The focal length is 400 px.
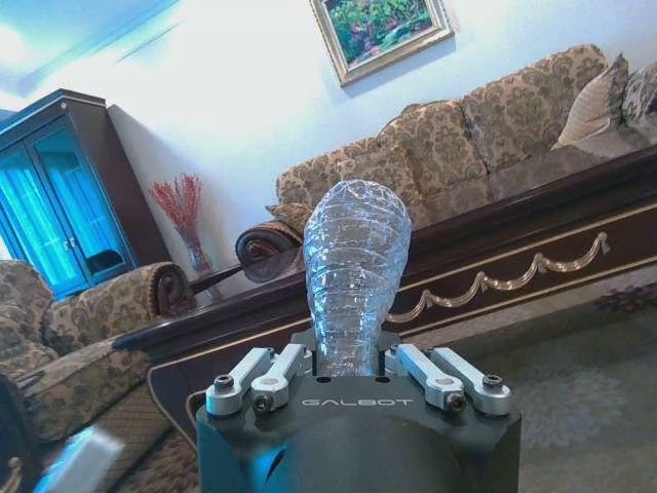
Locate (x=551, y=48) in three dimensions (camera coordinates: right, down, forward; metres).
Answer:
(1.414, -1.244, 2.463)

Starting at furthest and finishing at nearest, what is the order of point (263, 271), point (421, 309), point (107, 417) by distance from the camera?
point (107, 417)
point (263, 271)
point (421, 309)

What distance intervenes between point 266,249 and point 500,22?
2.042m

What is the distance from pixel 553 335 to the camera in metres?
1.223

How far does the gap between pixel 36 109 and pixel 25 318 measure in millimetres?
1913

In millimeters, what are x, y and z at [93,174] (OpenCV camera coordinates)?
(-1652, -544, 2874)

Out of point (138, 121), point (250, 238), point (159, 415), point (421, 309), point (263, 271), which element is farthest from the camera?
point (138, 121)

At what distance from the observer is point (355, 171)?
7.976 ft

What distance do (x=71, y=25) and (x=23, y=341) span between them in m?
2.423

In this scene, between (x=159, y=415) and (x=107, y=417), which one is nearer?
(x=107, y=417)

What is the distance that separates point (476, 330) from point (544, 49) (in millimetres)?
2011

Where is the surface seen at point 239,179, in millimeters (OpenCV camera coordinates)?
(-637, -536, 3062)

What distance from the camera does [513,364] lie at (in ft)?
3.798

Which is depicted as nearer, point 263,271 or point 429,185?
point 263,271

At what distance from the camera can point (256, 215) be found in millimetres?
3081

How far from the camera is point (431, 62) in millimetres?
2631

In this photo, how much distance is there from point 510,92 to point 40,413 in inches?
101.52

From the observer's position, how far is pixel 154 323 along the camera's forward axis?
98.6 cm

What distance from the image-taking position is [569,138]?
6.680 ft

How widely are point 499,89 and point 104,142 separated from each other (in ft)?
9.167

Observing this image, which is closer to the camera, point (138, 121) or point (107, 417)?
point (107, 417)

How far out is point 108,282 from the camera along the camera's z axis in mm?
1802

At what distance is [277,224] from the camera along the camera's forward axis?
218.9 cm
